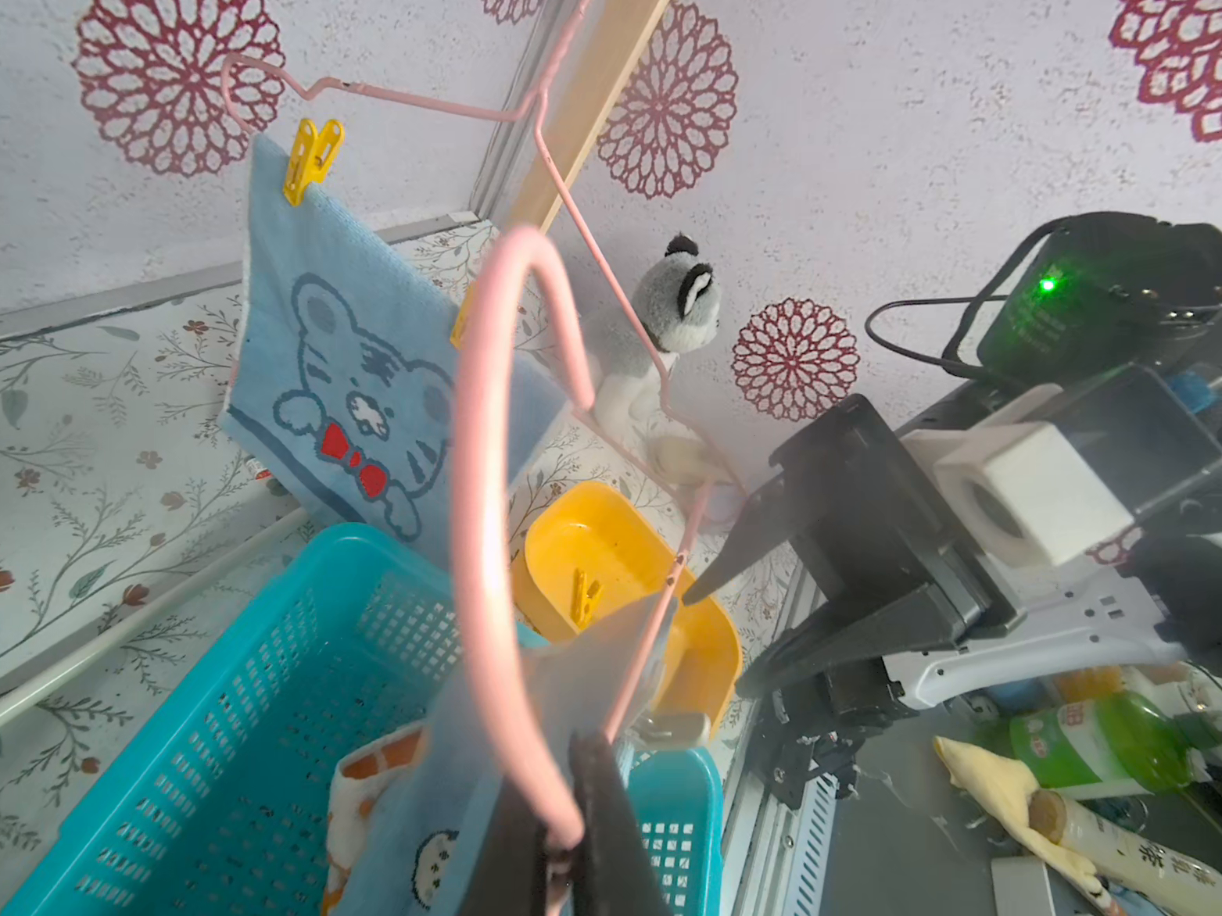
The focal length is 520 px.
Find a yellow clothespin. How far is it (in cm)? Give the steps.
Location: (316, 148)
Edge pixels: (298, 205), (321, 132)
Size in pixels = √((321 - 298)² + (205 - 132)²) = 77 px
True size ≈ 4.5 cm
Distance from the camera = focal length · true size / size in pixels = 520 · 4.5 / 77 = 30.4 cm
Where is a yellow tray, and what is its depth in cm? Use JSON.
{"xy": [592, 532], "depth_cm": 61.0}
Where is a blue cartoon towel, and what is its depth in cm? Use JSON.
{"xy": [342, 388], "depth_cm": 40.5}
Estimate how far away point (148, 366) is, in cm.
45.9
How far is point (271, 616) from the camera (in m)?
0.332
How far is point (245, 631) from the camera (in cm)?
32.2
